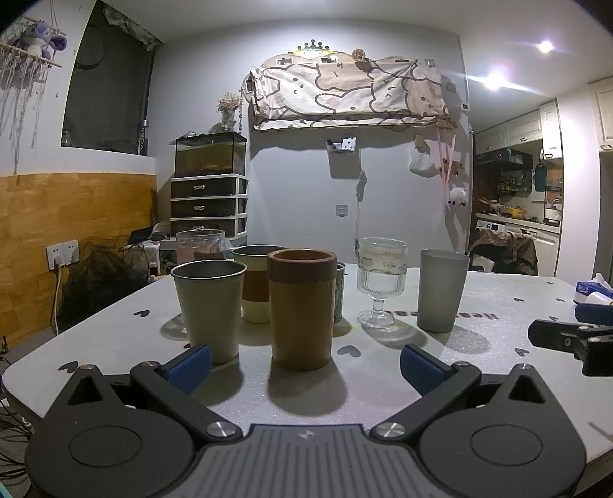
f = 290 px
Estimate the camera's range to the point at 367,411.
9.2 inches.
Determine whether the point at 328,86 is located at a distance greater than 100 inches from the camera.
No.
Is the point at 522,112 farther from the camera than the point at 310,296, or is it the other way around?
The point at 522,112.
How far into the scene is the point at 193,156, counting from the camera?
44.7 inches.
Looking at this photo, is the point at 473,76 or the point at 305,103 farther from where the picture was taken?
The point at 473,76.
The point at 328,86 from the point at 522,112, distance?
81.2 inches.
